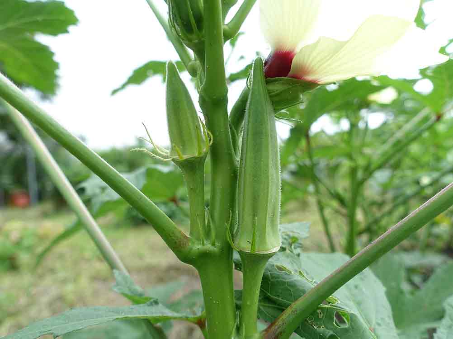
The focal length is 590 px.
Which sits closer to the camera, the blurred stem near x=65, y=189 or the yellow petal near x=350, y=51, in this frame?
the yellow petal
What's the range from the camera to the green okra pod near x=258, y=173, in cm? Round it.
Approximately 28 cm.
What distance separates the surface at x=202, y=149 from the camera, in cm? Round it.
I'd say 29 cm.
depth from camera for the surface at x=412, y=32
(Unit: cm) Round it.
I'd say 26 cm.
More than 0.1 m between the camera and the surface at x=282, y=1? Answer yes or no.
Yes
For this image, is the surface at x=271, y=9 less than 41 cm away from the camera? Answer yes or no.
Yes
